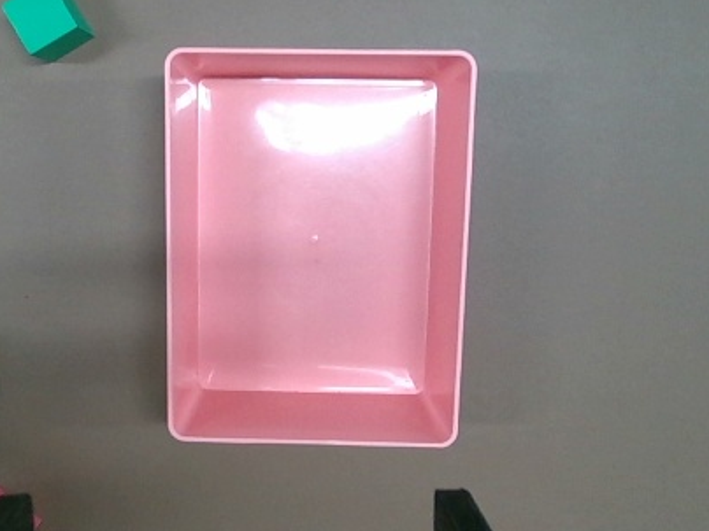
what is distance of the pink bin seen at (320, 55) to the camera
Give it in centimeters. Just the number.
52.7
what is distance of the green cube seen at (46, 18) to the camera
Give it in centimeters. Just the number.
53.7
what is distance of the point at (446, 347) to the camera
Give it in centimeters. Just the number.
60.4
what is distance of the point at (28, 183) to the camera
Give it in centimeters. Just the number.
60.9
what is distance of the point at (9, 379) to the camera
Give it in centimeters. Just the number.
63.9
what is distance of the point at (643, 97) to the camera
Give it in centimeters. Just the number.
63.8
